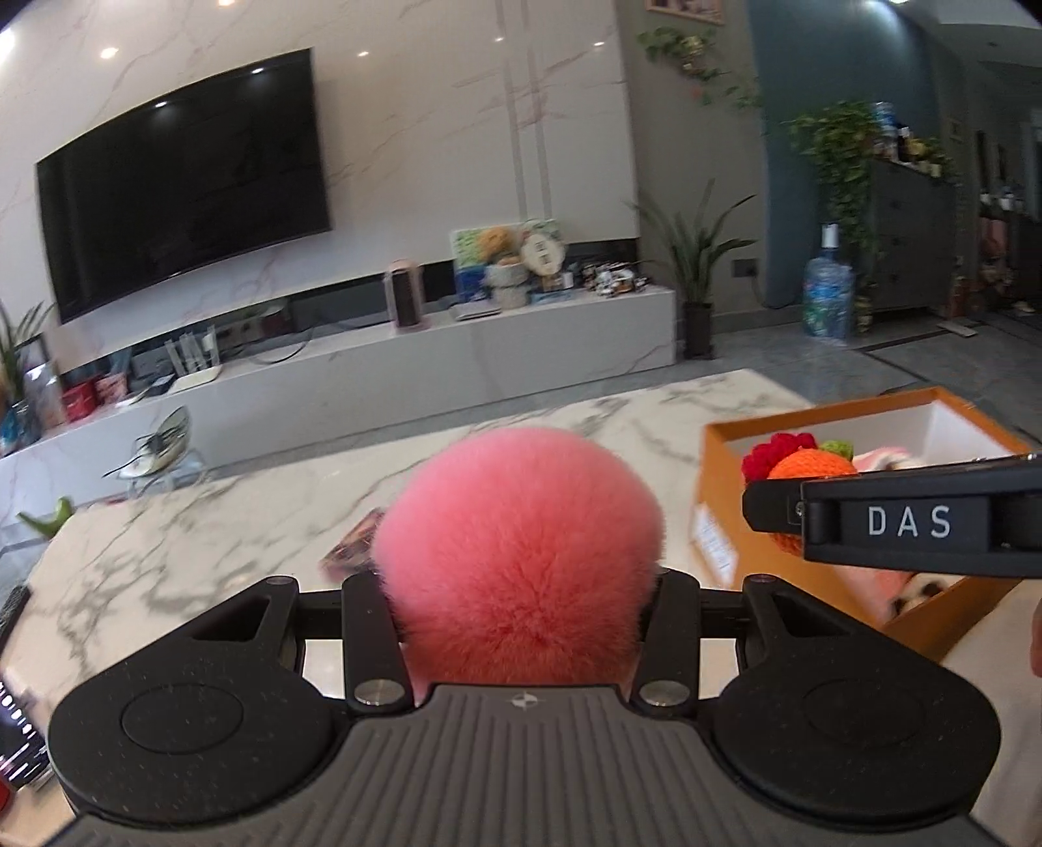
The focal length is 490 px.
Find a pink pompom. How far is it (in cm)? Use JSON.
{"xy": [516, 555], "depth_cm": 9.2}
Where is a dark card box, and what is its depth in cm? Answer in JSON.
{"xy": [349, 552], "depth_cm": 40.0}
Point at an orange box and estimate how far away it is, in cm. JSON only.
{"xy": [715, 520], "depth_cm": 34.2}
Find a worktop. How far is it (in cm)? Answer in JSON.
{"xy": [195, 539], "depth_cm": 46.4}
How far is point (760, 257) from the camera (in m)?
2.107
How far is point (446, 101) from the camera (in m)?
1.442
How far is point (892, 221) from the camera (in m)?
1.857
